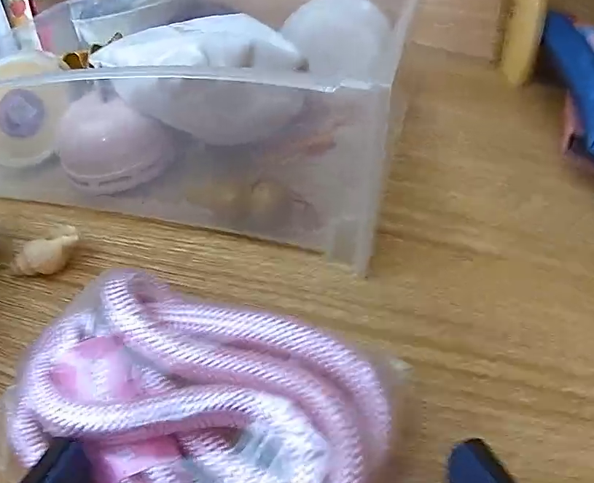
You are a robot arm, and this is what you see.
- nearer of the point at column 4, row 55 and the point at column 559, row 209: point at column 559, row 209
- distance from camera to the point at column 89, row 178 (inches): 7.3
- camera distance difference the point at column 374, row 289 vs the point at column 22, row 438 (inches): 2.6
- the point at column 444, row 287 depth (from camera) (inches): 6.5
